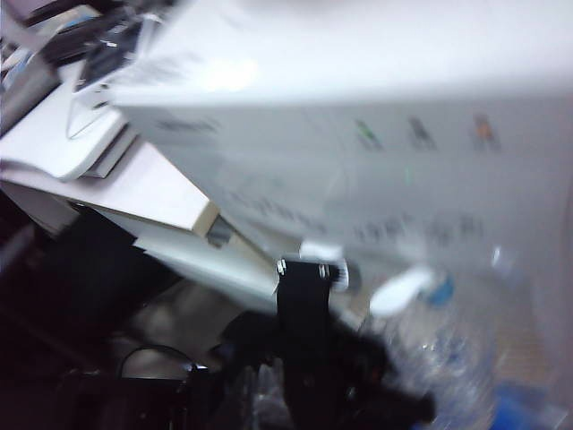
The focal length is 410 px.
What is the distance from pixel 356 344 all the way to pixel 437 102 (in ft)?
0.730

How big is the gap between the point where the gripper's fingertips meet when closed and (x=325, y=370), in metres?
0.214

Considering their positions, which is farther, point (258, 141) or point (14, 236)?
point (14, 236)

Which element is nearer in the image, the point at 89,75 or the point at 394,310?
the point at 394,310

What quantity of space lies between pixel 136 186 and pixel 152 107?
39.2 centimetres

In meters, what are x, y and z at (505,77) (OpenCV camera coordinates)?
(0.069, -0.044, 0.132)

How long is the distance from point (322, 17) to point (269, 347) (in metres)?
0.241

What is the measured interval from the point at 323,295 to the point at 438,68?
0.633 ft

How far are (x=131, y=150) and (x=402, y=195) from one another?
61.0 centimetres

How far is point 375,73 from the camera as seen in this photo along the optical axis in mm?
160

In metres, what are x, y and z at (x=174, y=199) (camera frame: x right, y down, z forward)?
(-0.160, -0.020, 0.556)

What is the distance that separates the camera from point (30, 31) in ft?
3.867

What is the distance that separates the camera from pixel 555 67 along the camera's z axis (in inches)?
4.85

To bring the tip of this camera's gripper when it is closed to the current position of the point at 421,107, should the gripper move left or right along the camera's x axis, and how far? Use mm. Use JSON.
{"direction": "right", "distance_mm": 58}

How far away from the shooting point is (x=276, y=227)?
341 millimetres

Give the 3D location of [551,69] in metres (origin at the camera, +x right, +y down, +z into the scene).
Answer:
(0.079, -0.044, 0.124)

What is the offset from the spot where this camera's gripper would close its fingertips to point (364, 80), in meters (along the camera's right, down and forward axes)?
(0.038, -0.091, 0.067)

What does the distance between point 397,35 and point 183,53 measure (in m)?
0.155

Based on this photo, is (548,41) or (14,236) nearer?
(548,41)

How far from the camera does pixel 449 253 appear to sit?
0.240m

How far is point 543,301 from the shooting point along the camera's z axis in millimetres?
246

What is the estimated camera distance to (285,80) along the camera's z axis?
190 millimetres

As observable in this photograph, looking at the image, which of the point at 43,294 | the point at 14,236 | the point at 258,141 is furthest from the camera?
the point at 43,294

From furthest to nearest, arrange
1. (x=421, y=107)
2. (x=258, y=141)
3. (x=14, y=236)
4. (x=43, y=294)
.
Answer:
(x=43, y=294) > (x=14, y=236) > (x=258, y=141) > (x=421, y=107)

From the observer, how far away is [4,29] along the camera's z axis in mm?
1132

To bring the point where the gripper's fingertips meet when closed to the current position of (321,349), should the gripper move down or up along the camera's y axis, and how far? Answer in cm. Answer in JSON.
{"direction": "down", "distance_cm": 6.1}

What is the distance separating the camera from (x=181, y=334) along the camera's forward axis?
1.633 m
